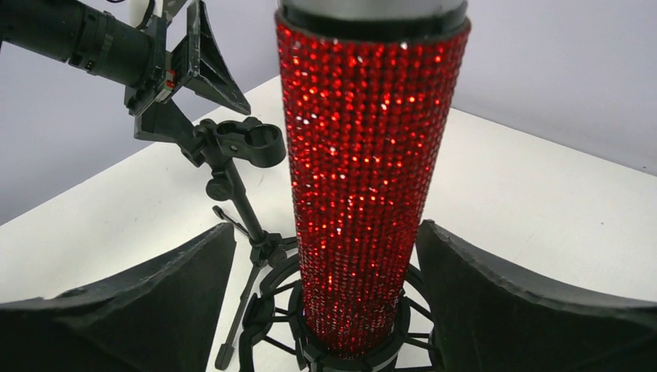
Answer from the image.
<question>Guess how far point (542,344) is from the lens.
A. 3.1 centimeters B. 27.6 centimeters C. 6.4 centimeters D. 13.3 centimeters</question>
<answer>C</answer>
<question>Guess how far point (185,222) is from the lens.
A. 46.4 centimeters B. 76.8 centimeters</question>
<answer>A</answer>
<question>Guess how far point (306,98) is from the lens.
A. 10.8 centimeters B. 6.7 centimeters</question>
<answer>B</answer>
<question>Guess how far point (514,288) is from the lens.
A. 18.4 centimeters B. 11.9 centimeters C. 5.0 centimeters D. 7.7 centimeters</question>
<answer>D</answer>
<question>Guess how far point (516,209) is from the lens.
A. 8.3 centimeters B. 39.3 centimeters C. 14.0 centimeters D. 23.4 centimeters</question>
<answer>B</answer>
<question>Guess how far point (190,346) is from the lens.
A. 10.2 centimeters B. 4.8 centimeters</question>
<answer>A</answer>
